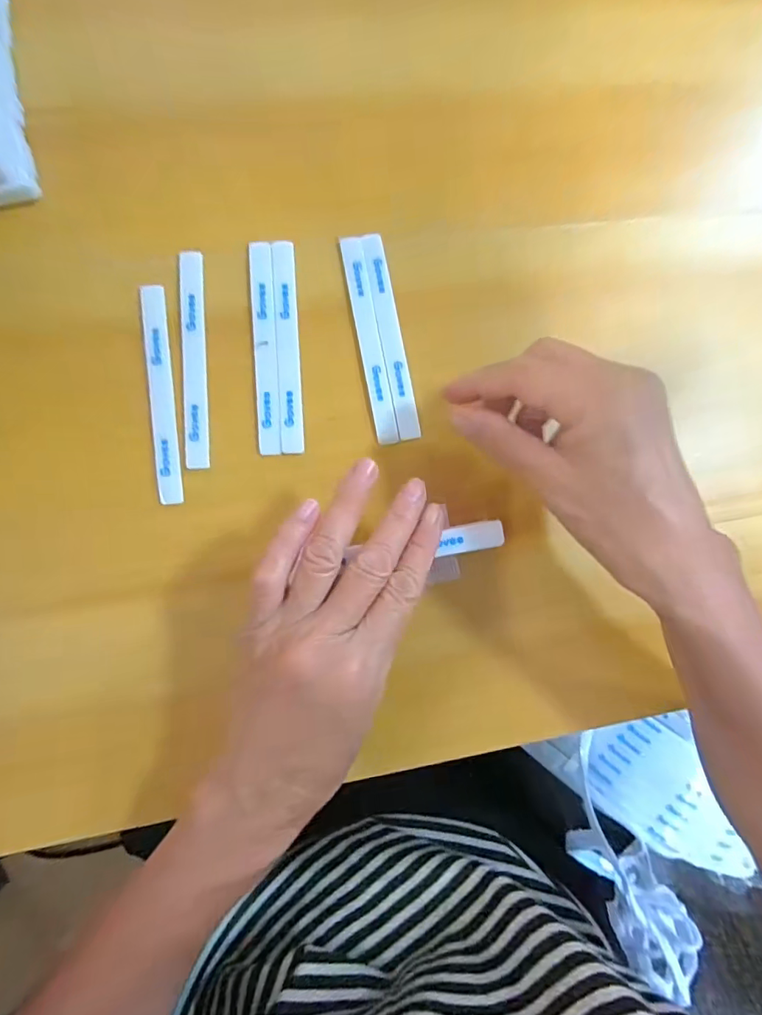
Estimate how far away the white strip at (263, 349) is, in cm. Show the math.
Edges: (258, 242), (270, 456)
Actual size ≈ 11.9 cm
Size in the image = √((270 - 258)² + (456 - 242)²) = 214 px
Focal length ≈ 480 px
Depth = focal length × actual size / size in the image = 480 × 11.9 / 214 = 26.7 cm
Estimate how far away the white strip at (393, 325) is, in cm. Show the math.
Edges: (369, 234), (412, 440)
Actual size ≈ 12.0 cm
Size in the image = √((412 - 369)² + (440 - 234)²) = 210 px
Depth = focal length × actual size / size in the image = 480 × 12.0 / 210 = 27.4 cm
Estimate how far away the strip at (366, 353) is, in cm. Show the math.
Edges: (347, 238), (389, 445)
Actual size ≈ 12.0 cm
Size in the image = √((389 - 347)² + (445 - 238)²) = 211 px
Depth = focal length × actual size / size in the image = 480 × 12.0 / 211 = 27.3 cm
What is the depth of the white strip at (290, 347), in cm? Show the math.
Edges: (283, 241), (292, 454)
Actual size ≈ 12.0 cm
Size in the image = √((292 - 283)² + (454 - 241)²) = 213 px
Depth = focal length × actual size / size in the image = 480 × 12.0 / 213 = 27.0 cm
